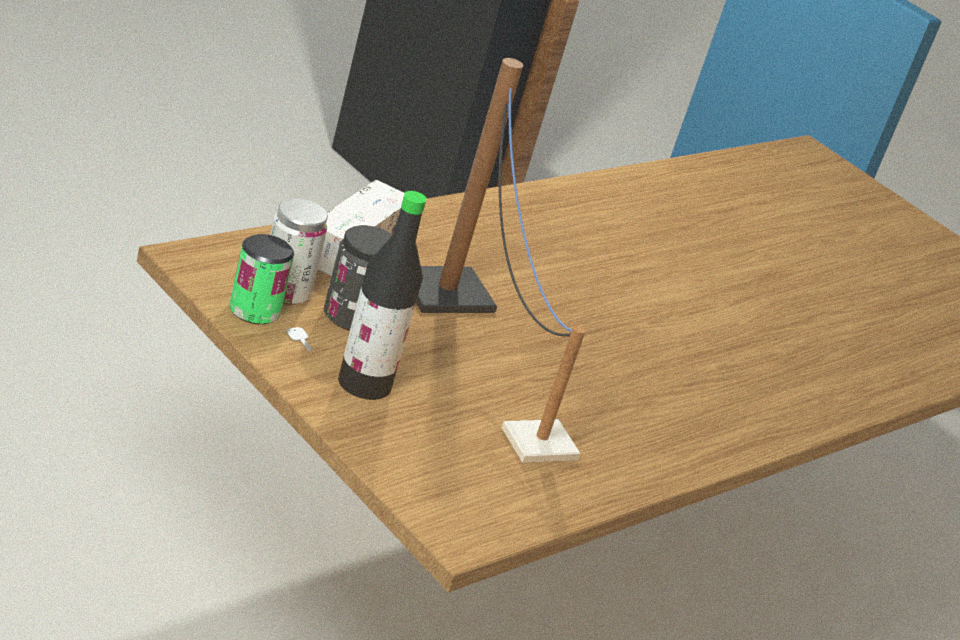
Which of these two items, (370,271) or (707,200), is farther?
(707,200)

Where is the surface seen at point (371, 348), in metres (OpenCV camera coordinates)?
(-0.145, 0.038, 2.276)

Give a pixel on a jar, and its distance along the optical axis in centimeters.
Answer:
(304,242), 240.6 centimeters

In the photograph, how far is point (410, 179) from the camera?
4010 millimetres

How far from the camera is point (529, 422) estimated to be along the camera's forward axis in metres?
2.348

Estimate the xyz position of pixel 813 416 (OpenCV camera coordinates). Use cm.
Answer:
(50.7, 14.7, 258.1)

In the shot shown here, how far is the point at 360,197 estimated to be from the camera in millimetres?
2646

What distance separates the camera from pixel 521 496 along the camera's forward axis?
222.8cm

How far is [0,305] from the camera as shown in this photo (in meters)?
3.323

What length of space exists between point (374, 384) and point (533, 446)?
0.232 metres

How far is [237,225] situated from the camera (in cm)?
380.4

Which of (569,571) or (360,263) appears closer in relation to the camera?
(360,263)

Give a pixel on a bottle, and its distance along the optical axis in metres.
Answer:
(385, 308), 2.242 metres

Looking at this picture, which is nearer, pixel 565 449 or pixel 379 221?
pixel 565 449

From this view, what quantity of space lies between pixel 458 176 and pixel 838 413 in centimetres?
150.9

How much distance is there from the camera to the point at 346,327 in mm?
2442

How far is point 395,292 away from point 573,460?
34.4 cm

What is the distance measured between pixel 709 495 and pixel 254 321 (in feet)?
2.245

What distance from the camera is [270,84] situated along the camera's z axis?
4.441m
